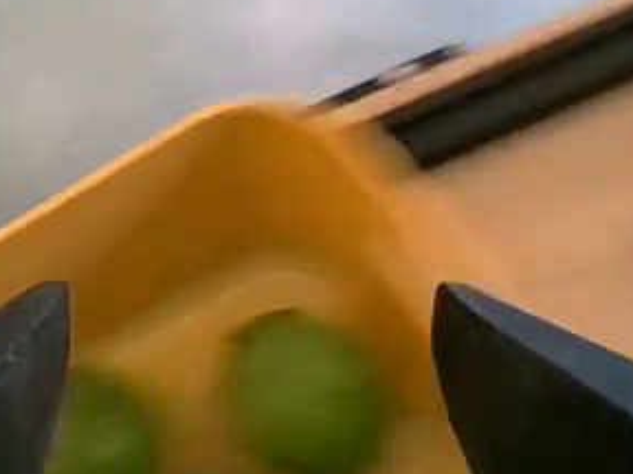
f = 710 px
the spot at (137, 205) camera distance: 19.6 centimeters
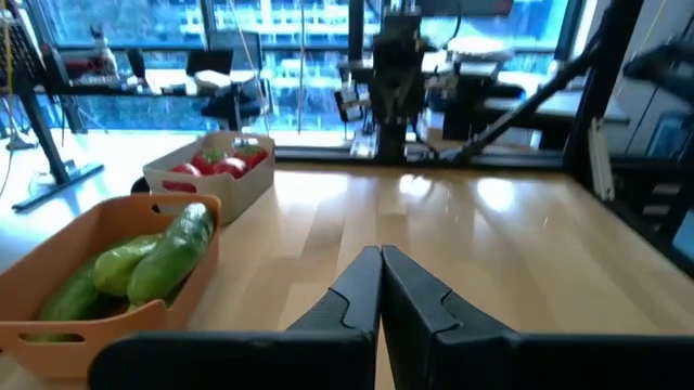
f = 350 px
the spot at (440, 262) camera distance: 43.8 centimeters
